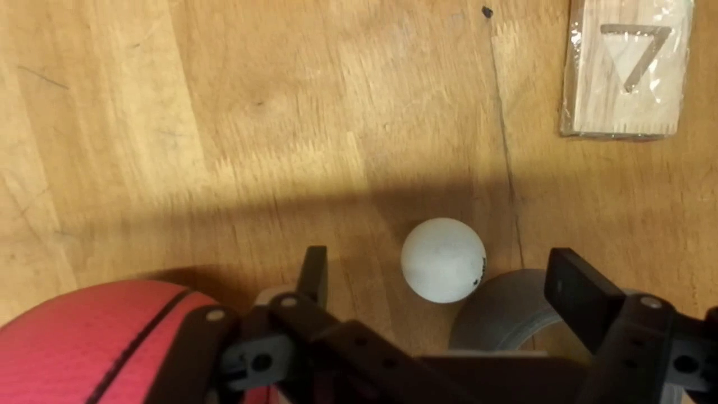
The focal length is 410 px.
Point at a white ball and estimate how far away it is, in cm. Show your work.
Pixel: (442, 250)
Edges: (443, 217), (443, 302)
Size in pixels = 302 − 217 = 85 px
True size ≈ 3.7 cm
Depth = focal length × true size ÷ size in pixels = 410 × 3.7 ÷ 85 = 17.8 cm
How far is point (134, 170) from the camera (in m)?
0.202
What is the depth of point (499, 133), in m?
0.212
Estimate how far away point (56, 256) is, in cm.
20.4
